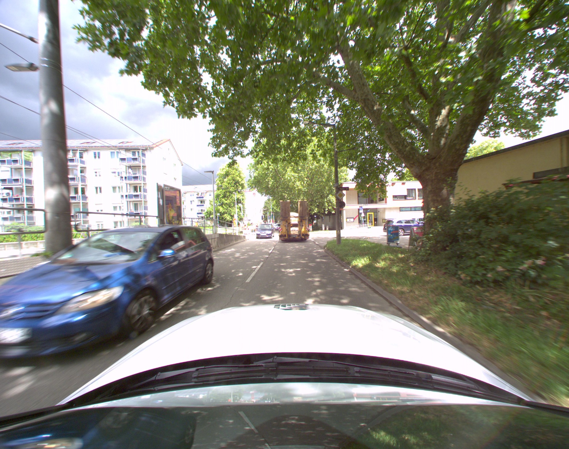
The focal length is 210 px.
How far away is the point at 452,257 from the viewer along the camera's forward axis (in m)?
4.69

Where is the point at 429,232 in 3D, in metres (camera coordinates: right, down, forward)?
(3.40, 0.21, 5.13)

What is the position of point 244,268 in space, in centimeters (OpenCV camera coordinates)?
(-153, 156, 742)

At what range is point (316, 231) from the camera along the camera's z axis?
33.6 metres

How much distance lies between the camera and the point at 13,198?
31.4 m

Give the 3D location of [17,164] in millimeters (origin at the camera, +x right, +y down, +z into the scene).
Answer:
(-39865, -8572, 31304)

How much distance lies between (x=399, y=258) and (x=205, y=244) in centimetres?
562

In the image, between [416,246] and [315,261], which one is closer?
[416,246]

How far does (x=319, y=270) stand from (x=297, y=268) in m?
0.85

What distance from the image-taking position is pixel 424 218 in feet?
19.9

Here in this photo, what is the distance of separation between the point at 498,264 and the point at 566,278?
725 mm

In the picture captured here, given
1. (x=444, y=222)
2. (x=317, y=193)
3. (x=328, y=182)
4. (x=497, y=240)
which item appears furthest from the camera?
(x=317, y=193)

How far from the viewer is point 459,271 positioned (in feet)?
14.2

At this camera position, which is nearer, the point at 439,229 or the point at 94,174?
the point at 439,229

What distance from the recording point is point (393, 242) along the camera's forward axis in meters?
11.2

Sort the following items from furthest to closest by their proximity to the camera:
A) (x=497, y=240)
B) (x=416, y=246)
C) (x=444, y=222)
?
(x=416, y=246) > (x=444, y=222) > (x=497, y=240)

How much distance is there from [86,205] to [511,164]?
48.0 m

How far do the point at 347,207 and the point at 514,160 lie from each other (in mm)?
26879

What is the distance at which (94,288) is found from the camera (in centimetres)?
298

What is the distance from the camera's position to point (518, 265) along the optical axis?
134 inches

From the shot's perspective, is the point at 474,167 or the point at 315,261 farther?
the point at 474,167

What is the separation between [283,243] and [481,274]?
13.6m

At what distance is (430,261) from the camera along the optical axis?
16.8ft
